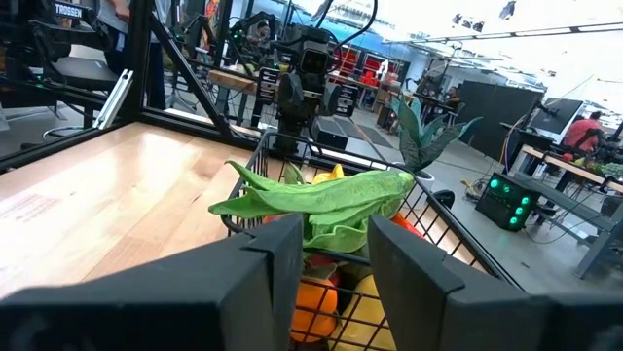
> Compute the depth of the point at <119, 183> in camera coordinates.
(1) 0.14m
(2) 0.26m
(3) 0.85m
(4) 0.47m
4
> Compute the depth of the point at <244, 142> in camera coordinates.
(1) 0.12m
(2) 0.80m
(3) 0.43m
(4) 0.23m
2
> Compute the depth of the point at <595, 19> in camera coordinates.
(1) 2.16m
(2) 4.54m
2
